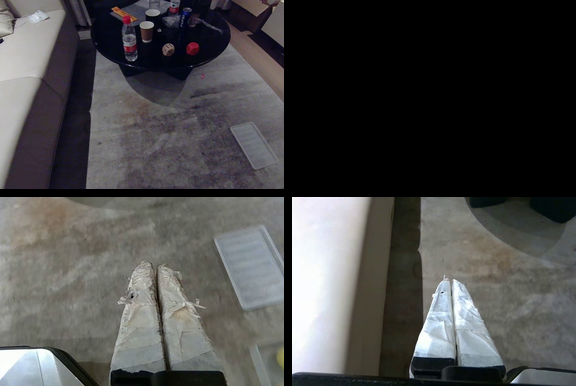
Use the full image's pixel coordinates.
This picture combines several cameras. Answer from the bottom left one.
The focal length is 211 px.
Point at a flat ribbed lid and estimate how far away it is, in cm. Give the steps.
Pixel: (255, 266)
Opposite edges: (241, 229), (271, 303)
Apparent size = √((271 - 241)² + (303 - 229)²) = 80 px
Actual size ≈ 27.1 cm
Depth = focal length × actual size / apparent size = 211 × 27.1 / 80 = 71.5 cm
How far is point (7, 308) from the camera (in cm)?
73.5
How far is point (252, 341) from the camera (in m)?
0.617
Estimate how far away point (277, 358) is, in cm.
56.7
